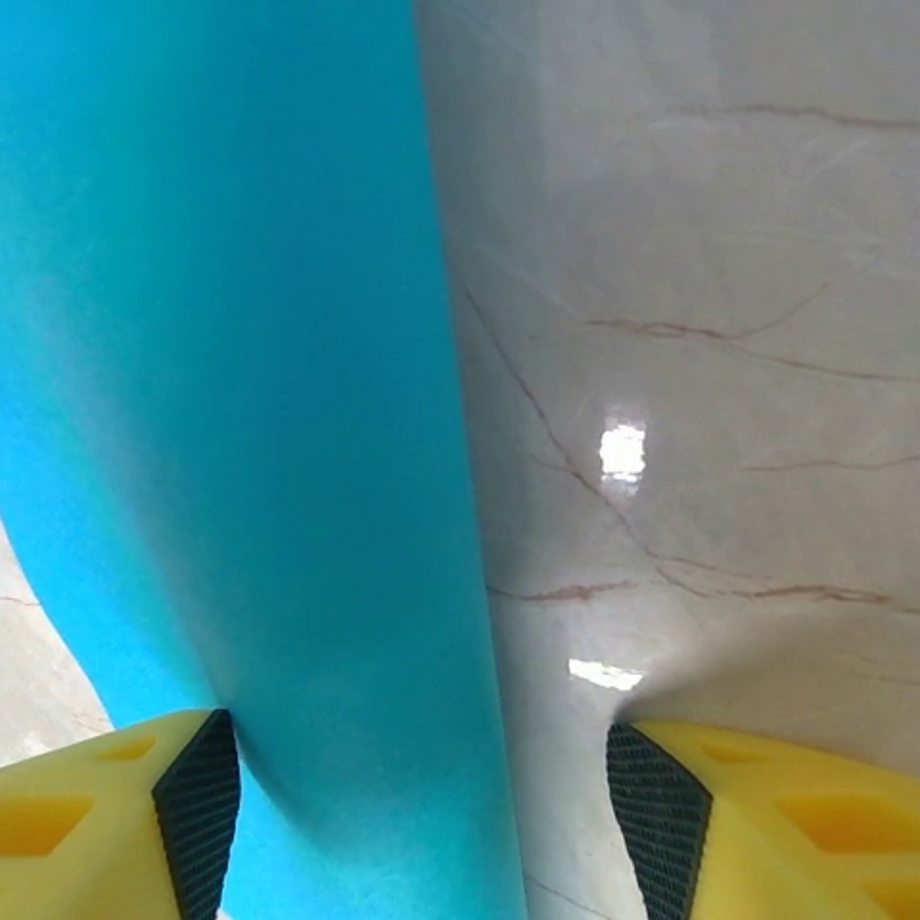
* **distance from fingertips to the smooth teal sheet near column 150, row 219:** 0.068 meters.
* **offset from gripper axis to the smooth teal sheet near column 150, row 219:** 0.027 meters left / 0.062 meters up.
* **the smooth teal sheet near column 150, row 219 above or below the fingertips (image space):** Above.
